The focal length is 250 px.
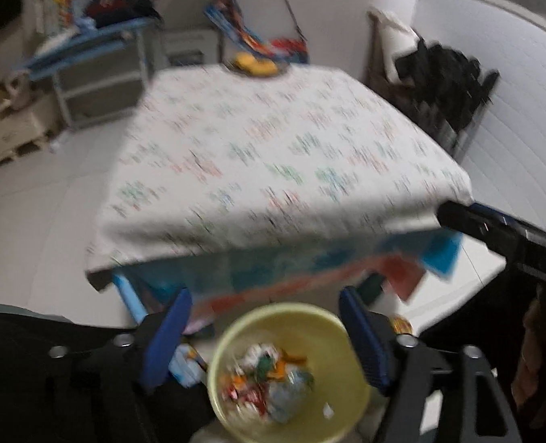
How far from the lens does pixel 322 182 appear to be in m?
0.247

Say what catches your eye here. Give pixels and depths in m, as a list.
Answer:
- pale yellow bin (339, 415): 0.272 m

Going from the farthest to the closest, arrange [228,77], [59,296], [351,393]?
[59,296] > [228,77] > [351,393]

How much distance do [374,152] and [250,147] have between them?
16.3cm

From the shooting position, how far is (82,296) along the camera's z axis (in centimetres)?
54.1

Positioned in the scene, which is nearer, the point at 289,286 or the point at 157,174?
the point at 157,174

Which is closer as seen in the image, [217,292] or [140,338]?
[140,338]

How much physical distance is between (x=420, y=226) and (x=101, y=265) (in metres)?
0.380

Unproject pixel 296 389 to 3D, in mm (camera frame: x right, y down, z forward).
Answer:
(51, 336, 415)

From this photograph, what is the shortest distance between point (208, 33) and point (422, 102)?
3.923 feet

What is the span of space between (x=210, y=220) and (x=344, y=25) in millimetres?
1528

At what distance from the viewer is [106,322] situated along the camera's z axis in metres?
0.511

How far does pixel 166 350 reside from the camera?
7.8 cm

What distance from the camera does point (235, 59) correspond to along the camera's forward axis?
1.663ft

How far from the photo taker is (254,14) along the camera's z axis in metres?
0.972

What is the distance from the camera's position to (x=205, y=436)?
1.130ft

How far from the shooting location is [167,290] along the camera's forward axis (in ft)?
0.913

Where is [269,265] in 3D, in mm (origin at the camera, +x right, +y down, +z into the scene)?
(-4, 55, 308)
